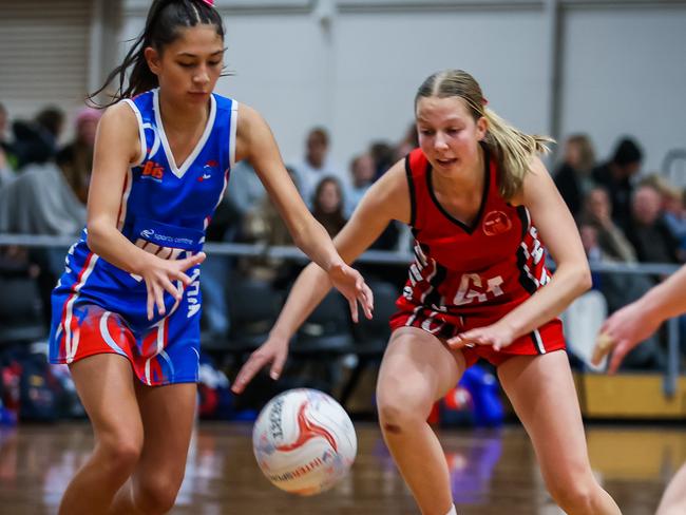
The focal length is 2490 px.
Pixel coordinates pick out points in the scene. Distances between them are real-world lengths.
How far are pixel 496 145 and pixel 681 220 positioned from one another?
13.7 metres

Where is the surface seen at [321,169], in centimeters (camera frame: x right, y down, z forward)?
(-18, -72, 2033)

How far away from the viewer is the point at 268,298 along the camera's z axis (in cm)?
1829

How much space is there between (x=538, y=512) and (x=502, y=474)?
8.59 feet

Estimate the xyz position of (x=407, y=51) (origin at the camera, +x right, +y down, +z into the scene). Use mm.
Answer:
(715, -2274, 27454)

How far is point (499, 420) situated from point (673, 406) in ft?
5.47

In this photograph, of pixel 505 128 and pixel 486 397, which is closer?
pixel 505 128

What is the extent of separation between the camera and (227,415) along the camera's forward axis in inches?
725

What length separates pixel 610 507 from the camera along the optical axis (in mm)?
7680

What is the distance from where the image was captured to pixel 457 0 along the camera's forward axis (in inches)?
1072

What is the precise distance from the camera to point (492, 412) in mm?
18613

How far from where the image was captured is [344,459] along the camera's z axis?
316 inches

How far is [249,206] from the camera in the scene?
62.4ft

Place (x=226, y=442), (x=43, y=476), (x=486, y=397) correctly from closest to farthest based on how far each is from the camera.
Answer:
(x=43, y=476)
(x=226, y=442)
(x=486, y=397)

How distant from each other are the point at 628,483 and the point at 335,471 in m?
5.23

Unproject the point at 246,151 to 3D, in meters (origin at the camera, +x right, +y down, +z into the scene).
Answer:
(-0.31, -0.34, 8.06)

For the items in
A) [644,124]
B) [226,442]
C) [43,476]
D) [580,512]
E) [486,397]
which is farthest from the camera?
[644,124]

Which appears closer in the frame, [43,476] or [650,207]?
[43,476]

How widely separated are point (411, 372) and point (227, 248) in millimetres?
10545

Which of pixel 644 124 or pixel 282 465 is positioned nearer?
pixel 282 465

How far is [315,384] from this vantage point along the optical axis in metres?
18.4

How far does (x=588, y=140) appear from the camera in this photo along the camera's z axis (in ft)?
72.3

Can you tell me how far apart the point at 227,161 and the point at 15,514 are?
268 cm
